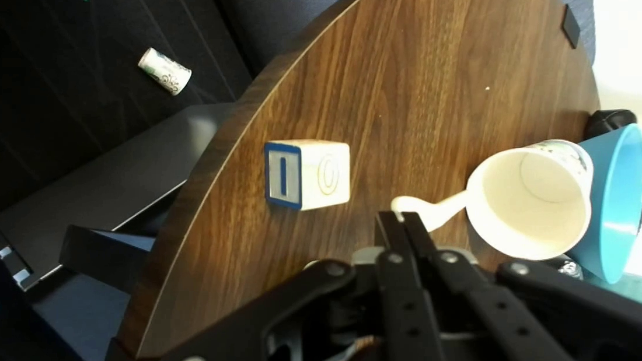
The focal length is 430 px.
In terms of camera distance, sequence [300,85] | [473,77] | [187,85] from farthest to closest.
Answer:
[187,85] → [473,77] → [300,85]

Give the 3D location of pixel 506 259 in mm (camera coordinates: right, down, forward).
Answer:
(188, 81, 433)

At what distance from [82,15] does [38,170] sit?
0.40 m

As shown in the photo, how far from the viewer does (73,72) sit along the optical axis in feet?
3.58

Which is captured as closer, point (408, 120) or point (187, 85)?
point (408, 120)

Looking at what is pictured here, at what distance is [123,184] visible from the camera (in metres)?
0.89

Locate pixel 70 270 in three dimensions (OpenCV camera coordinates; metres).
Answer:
(-0.336, 0.122, 0.574)

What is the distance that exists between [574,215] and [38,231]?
846 millimetres

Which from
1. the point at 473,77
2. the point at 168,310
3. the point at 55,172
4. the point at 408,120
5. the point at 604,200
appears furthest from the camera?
the point at 55,172

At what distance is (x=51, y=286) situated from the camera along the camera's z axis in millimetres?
566

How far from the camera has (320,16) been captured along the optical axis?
0.25 m

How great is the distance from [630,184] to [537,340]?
52.9cm

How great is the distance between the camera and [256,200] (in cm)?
21.5

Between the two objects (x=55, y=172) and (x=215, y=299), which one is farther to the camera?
(x=55, y=172)

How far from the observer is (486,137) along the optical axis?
0.38 meters

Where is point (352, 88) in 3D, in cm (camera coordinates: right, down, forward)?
(1.9, -5.5, 25.5)

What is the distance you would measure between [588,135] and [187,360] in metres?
0.60

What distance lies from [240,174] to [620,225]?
0.51 metres

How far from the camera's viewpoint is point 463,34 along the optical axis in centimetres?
33.6

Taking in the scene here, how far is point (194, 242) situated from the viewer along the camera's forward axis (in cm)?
19.4

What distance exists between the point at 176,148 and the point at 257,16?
1.765 ft

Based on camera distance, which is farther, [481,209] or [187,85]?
[187,85]

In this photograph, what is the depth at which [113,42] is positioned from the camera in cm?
114.4
